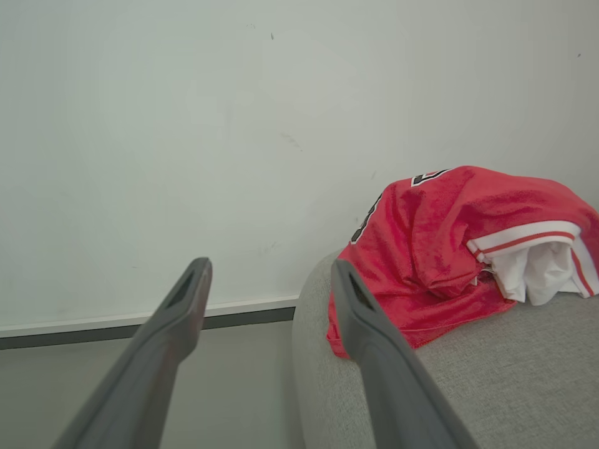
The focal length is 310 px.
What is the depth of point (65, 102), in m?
0.487
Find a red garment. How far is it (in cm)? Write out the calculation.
Pixel: (449, 216)
Edge pixels: (457, 168), (498, 312)
Span in pixels = √((498 − 457)² + (312 − 168)²) = 150 px
Real span ≈ 11.8 cm
Distance = focal length × real span / span in pixels = 310 × 11.8 / 150 = 24.4 cm
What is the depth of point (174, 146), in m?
0.535
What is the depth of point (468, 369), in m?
0.209
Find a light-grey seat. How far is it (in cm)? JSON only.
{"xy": [552, 371], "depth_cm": 19.0}
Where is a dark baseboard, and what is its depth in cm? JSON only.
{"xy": [272, 315], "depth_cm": 73.2}
